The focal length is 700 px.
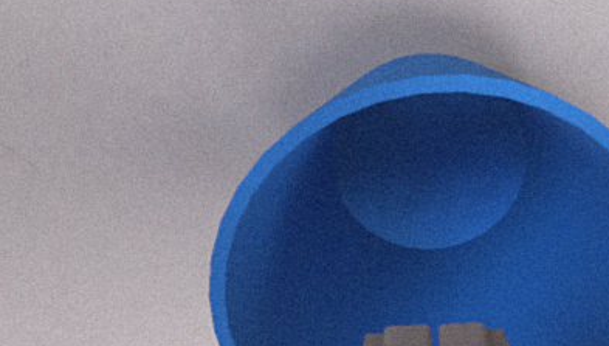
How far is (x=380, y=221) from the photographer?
0.214 metres

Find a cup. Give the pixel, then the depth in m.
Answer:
(445, 249), 0.214 m

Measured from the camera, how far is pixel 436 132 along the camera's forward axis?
202 mm

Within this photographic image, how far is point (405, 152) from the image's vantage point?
205 millimetres

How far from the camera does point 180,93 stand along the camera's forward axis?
21.2 centimetres

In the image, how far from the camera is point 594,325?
15.3cm

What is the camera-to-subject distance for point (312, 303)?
17.6cm
